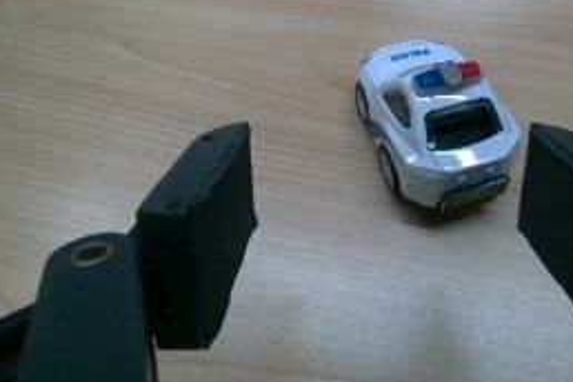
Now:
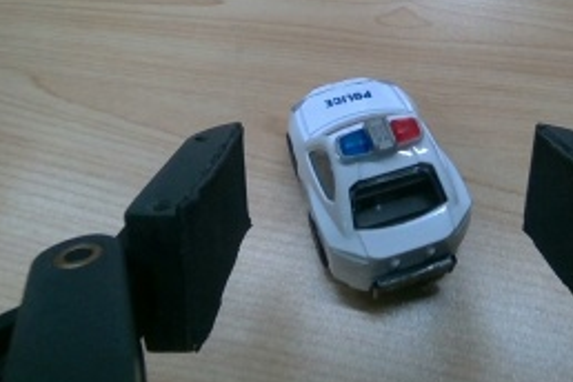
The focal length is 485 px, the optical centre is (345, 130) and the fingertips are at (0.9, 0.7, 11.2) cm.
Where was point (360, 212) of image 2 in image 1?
[432, 137]
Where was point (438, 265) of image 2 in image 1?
[495, 182]
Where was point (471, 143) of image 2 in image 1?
[510, 98]
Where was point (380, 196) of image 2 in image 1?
[447, 127]
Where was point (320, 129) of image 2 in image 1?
[391, 76]
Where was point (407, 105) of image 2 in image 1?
[461, 59]
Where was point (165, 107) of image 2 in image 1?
[243, 67]
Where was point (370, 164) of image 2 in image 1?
[442, 97]
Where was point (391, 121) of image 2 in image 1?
[457, 63]
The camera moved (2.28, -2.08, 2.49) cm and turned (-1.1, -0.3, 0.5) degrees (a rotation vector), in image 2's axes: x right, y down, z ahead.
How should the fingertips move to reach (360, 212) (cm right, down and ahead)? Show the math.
Same point in image 1: (432, 137)
Lens distortion: small
With the camera's turn undone = (432, 137) rotated by (1.1, 0.3, -0.5) degrees = (435, 127)
Parallax in y = 127 - 212 = -85 px
Pixels from centre = 127 - 130 = -3 px
Depth = (focal length × move down - pixels from centre × move ahead) / parallax = (485 × (-2.08) - (-3) × 2.49) / (-85) = (-1008.8 - (-7.47)) / (-85) = -1001.33 / (-85) = 11.8 cm
Right of the camera = (x - centre x) × depth / focal length = (360 - 345) × 11.8 / 485 = 0.4 cm
Down from the camera = (y - centre y) × depth / focal length = (212 - 130) × 11.8 / 485 = 2.0 cm
From the fingertips = (right, down, depth) - fingertips = (0.4, 2.0, 11.8) - (0.9, 0.7, 11.2) = (-0.5, 1.3, 0.6) cm
If I closed now, would that point be between the fingertips? maybe
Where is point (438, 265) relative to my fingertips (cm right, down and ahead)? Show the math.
Same point in image 1: (495, 182)
Lens distortion: small
With the camera's turn undone = (495, 182) rotated by (1.1, 0.3, -0.5) degrees = (498, 171)
Parallax in y = 171 - 265 = -94 px
Pixels from centre = 171 - 130 = 41 px
Depth = (focal length × move down - pixels from centre × move ahead) / parallax = (485 × (-2.08) - 41 × 2.49) / (-94) = (-1008.8 - 102.09) / (-94) = -1110.89 / (-94) = 11.8 cm
Right of the camera = (x - centre x) × depth / focal length = (438 - 345) × 11.8 / 485 = 2.3 cm
Down from the camera = (y - centre y) × depth / focal length = (265 - 130) × 11.8 / 485 = 3.3 cm
From the fingertips = (right, down, depth) - fingertips = (2.3, 3.3, 11.8) - (0.9, 0.7, 11.2) = (1.4, 2.6, 0.6) cm
If I closed now, would that point be between the fingertips? no
